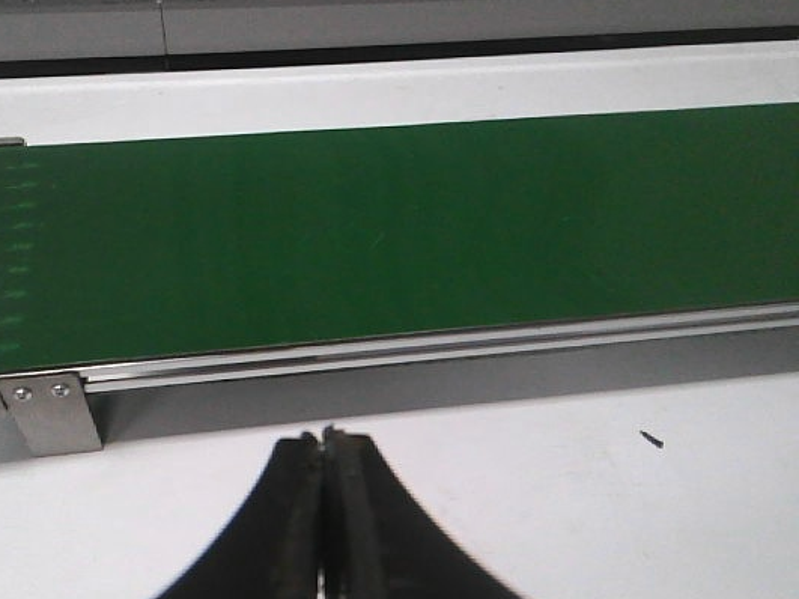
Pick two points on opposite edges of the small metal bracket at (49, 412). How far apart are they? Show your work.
Physical size ≈ 3.5 cm
Edges: (17, 423), (86, 401)
Apparent size = √((86 − 17)² + (423 − 401)²) = 72 px
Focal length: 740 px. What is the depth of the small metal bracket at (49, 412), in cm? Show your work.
Distance from the camera = focal length × physical size / apparent size = 740 × 3.5 / 72 = 36.0 cm
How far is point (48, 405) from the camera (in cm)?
33.6
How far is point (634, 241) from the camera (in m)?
0.39
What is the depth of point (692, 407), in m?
0.41
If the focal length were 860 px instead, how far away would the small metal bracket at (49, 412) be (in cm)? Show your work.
Distance from the camera = focal length × physical size / apparent size = 860 × 3.5 / 72 = 41.8 cm
